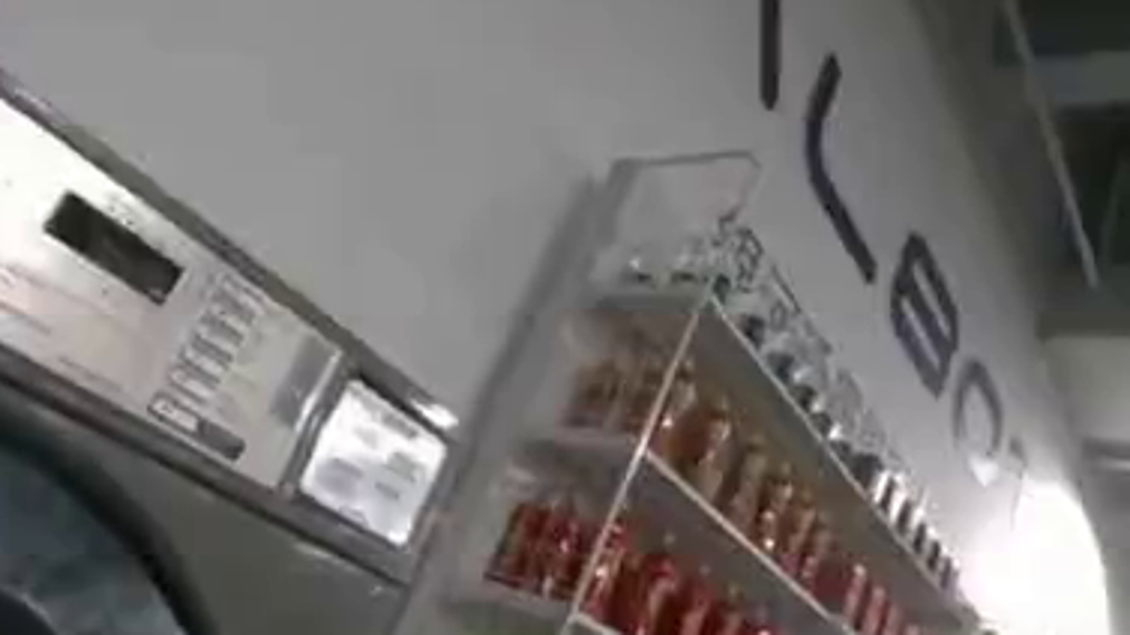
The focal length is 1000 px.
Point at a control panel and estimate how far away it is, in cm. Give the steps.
Position in the image: (73, 250)
Endpoints: (4, 345), (98, 171)
Size in pixels = √((98 - 4)² + (345 - 171)²) = 198 px
Physical size ≈ 10.7 cm
Distance = focal length · physical size / size in pixels = 1000 · 10.7 / 198 = 54.0 cm
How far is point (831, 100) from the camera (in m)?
3.103
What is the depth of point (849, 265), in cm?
329.6
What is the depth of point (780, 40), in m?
2.833
